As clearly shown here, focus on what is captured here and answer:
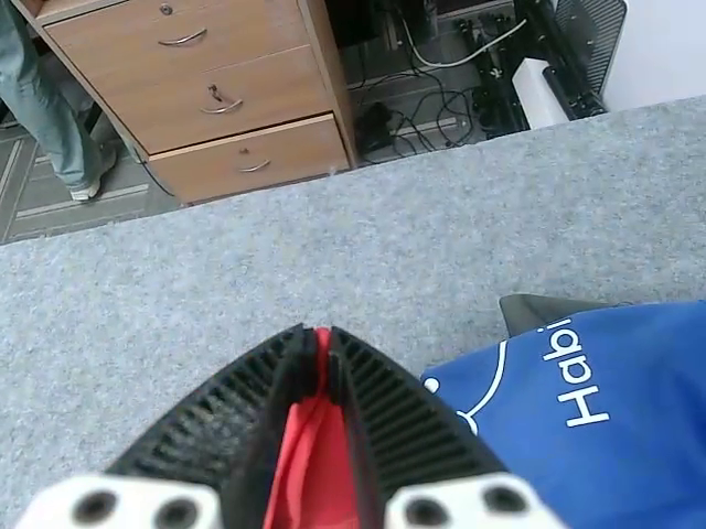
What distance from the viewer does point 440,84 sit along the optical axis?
53.58 inches

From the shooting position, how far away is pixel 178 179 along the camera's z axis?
129.2cm

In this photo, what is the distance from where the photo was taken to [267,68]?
1.049 m

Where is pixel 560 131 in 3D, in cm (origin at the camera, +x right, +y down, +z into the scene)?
(16.5, -9.9, 38.9)

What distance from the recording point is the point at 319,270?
395 mm

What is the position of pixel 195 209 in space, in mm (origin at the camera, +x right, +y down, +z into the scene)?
(-139, -45, 458)

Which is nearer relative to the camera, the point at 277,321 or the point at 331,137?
the point at 277,321

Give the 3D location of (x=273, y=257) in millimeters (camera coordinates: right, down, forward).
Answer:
(-61, -2, 412)

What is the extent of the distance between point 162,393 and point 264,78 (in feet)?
2.750

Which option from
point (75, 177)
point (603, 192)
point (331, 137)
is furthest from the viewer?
point (75, 177)

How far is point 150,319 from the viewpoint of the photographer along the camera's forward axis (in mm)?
419

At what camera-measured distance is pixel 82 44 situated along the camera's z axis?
97.0cm

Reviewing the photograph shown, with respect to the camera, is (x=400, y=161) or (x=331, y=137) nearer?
(x=400, y=161)

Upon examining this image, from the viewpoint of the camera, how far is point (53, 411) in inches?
15.97

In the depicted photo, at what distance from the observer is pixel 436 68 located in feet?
4.564

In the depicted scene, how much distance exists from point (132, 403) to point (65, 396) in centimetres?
6.7

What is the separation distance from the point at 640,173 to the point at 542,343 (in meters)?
0.166

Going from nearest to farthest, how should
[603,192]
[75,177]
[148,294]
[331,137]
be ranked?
[603,192] → [148,294] → [331,137] → [75,177]

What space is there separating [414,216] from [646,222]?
6.26 inches

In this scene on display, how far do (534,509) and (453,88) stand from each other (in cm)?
138.5

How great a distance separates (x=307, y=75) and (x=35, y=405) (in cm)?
85.2

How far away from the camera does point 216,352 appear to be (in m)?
0.388

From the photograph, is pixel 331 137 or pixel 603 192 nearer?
pixel 603 192
